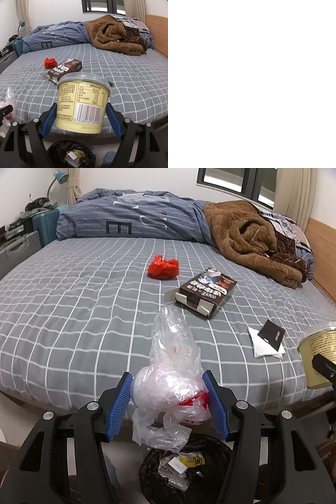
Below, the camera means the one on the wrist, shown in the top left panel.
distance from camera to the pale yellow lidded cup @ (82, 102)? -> About 87mm.
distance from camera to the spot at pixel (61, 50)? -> About 754mm.
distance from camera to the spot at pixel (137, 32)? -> About 686mm.
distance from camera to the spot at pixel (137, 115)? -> About 210mm.
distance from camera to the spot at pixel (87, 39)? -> About 824mm.
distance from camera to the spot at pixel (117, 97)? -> About 262mm.
